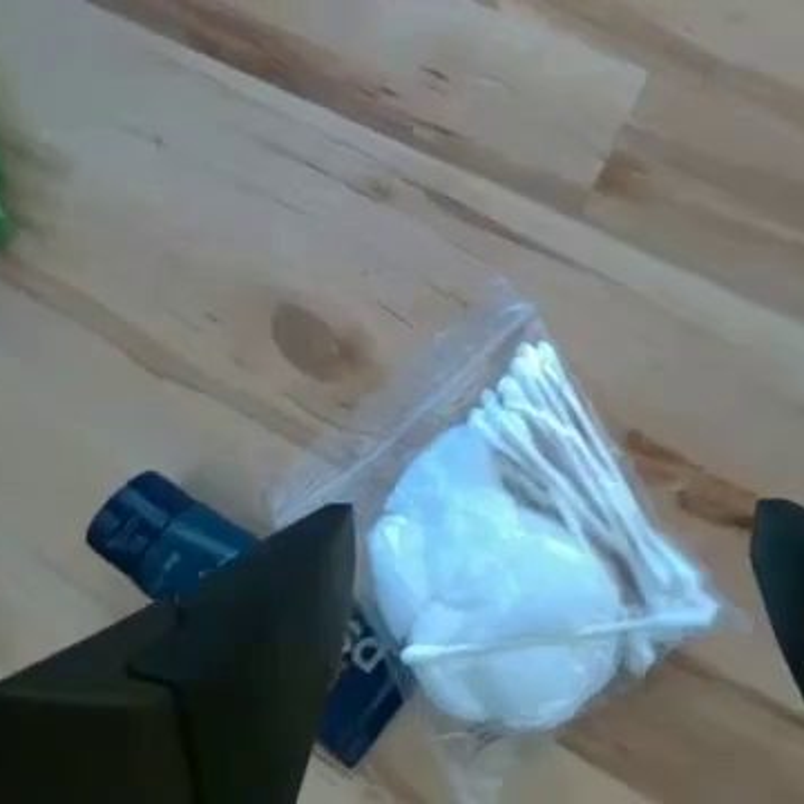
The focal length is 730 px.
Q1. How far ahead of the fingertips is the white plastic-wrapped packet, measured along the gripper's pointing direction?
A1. Approx. 0.052 meters.

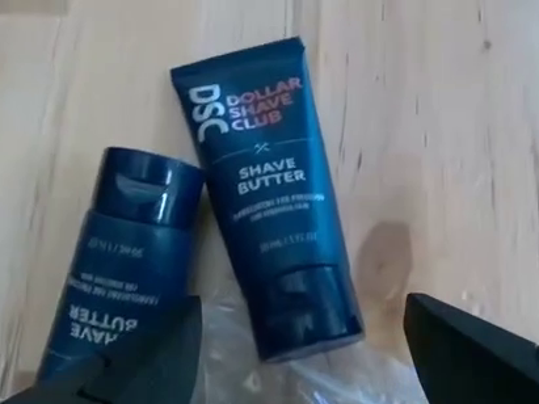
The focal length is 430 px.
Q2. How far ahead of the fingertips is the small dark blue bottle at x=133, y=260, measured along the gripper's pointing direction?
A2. Approx. 0.006 meters.

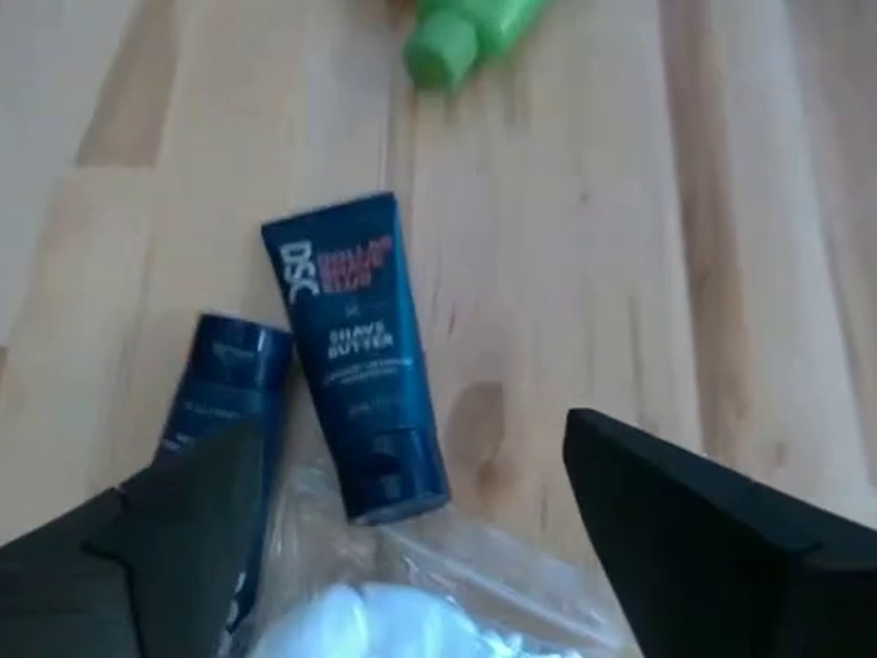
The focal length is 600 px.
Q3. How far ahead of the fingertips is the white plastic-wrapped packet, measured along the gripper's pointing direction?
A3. Approx. 0.034 meters.

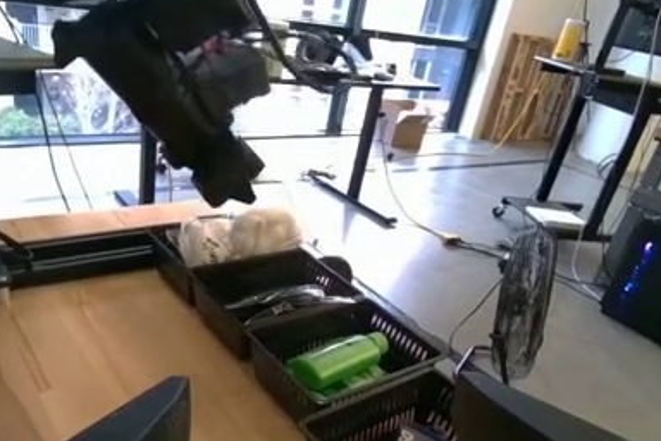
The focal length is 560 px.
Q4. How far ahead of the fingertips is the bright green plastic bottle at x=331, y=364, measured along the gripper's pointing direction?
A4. Approx. 0.335 meters.

